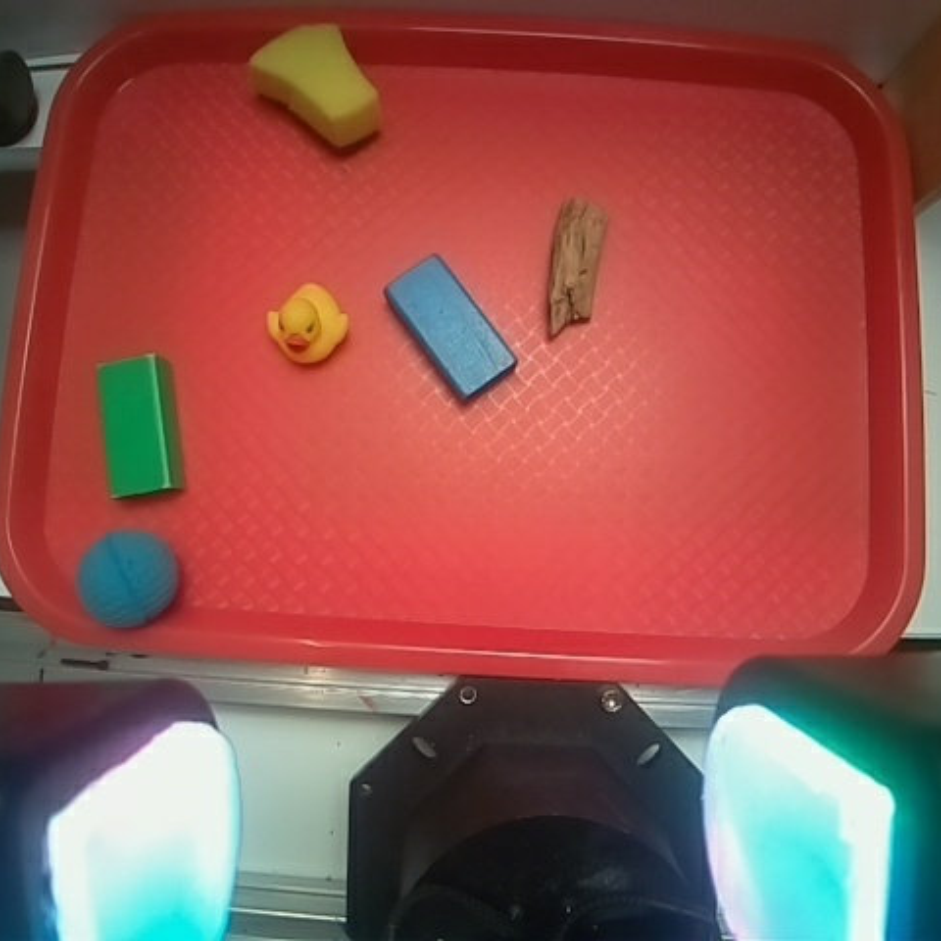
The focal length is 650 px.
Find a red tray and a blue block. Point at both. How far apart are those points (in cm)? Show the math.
Red tray: at (700, 571), depth ≈ 28.5 cm
Blue block: at (449, 324), depth ≈ 28.1 cm
Offset across the image ≈ 15.5 cm
Depth offset = 28.5 - 28.1 = 0.4 cm
Distance = √(offset across the image² + depth offset²) = √(15.5² + 0.4²) = 15.5 cm
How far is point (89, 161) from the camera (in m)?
0.302
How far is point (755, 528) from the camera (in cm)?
28.6
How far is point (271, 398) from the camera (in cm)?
29.3
